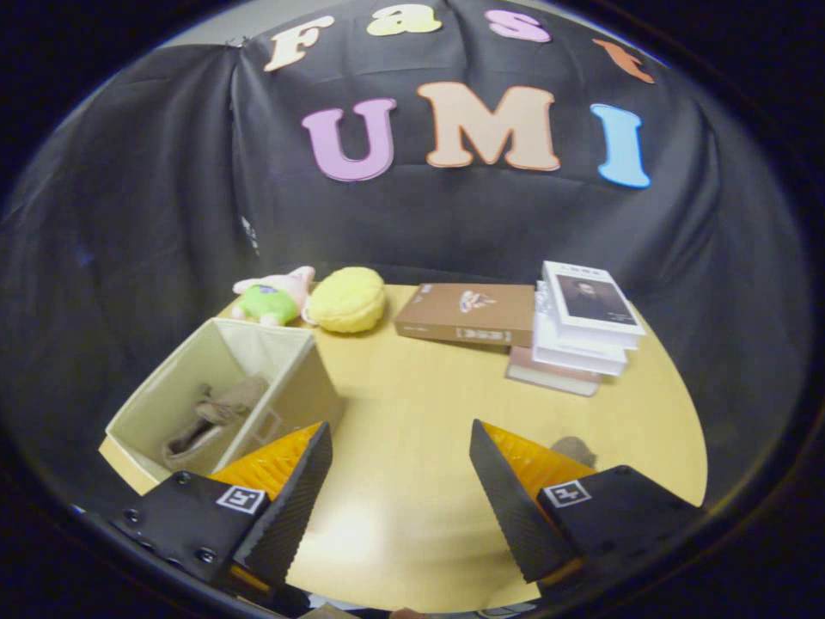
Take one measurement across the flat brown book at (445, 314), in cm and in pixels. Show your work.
Real span: about 25.5 cm
Edges: (398, 313), (533, 316)
Span in pixels = sqrt((533 - 398)^2 + (316 - 313)^2) = 135 px
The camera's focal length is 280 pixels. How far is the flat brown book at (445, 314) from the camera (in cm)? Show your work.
Distance from the camera = focal length * real span / span in pixels = 280 * 25.5 / 135 = 52.9 cm
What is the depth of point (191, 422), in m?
0.310
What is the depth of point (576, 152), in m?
0.509
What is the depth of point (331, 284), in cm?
54.4
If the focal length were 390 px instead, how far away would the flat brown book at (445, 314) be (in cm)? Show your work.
Distance from the camera = focal length * real span / span in pixels = 390 * 25.5 / 135 = 73.7 cm
